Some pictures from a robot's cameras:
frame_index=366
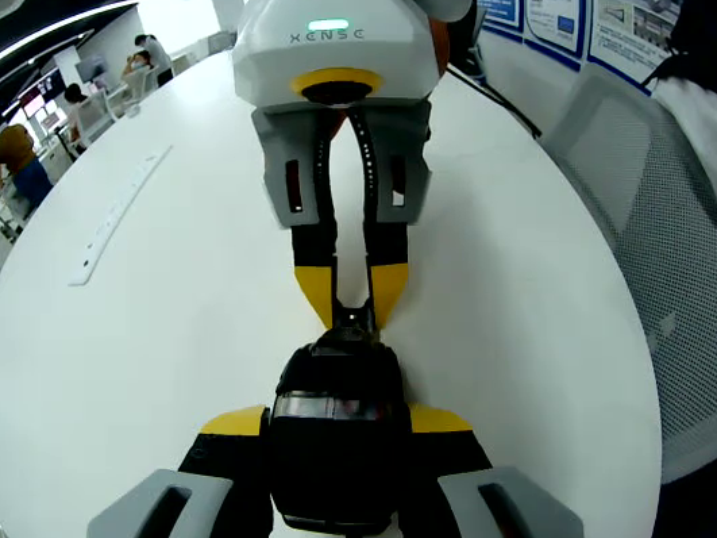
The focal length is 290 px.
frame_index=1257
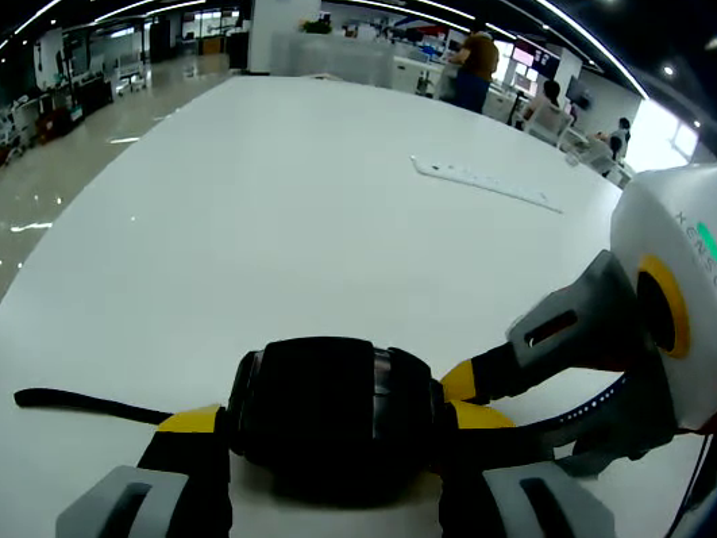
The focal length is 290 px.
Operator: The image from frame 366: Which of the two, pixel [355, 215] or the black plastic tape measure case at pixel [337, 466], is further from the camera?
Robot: Pixel [355, 215]
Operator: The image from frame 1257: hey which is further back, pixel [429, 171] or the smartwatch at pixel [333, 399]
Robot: Pixel [429, 171]
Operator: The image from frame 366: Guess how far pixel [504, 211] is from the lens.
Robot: 239 millimeters
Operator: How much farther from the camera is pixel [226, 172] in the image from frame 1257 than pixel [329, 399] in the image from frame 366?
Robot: 205 millimeters
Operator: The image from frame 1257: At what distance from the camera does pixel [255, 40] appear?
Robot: 3728 millimeters
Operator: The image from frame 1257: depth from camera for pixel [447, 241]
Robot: 276 millimeters
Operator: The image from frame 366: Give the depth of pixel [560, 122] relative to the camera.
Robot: 296 millimeters
